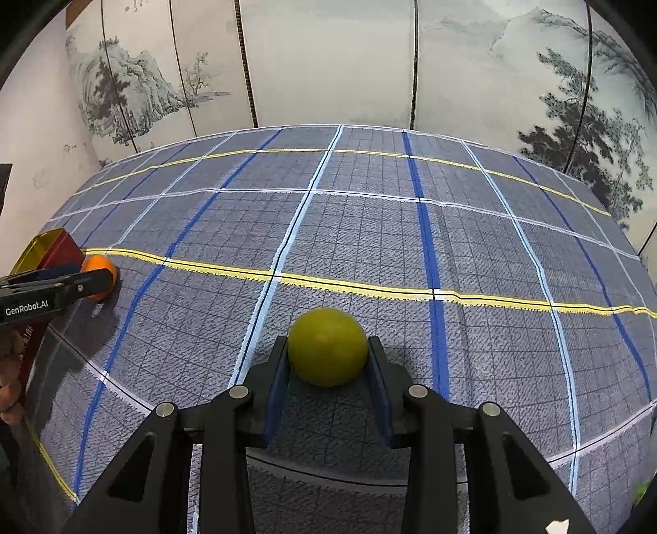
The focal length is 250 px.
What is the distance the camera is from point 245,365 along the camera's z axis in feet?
0.41

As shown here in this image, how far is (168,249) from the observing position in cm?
19.4

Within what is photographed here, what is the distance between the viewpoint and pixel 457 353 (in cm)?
12.2

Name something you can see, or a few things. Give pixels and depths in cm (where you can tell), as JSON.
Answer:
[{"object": "tin", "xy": [48, 246]}, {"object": "green round fruit", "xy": [326, 347], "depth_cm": 9.6}]

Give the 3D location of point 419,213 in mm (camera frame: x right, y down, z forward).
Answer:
(81, -56, 202)

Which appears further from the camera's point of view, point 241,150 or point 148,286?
point 241,150

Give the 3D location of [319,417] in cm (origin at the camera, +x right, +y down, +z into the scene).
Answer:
(-0.3, 6.6, 10.7)

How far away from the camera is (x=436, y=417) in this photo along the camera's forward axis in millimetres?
60

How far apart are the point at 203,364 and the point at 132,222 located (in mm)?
229

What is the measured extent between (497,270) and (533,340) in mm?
60

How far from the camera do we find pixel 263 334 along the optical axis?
0.14 meters

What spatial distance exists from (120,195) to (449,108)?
792 millimetres

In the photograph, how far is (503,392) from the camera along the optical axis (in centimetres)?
10.3

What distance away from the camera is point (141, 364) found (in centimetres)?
12.5

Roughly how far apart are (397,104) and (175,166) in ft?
1.96

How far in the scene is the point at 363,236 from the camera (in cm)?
18.6

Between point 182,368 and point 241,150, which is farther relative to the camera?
point 241,150

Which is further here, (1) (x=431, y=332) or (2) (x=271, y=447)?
(1) (x=431, y=332)
